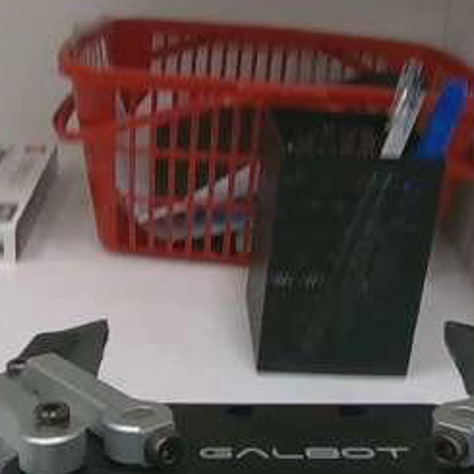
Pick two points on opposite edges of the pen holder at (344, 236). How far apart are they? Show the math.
Actual span ≈ 12.6 cm
Opposite edges: (328, 374), (358, 116)
Span in the image = sqrt((358 - 328)^2 + (374 - 116)^2) = 260 px
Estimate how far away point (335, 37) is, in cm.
55.3
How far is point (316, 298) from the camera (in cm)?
33.9
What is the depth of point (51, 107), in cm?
58.5
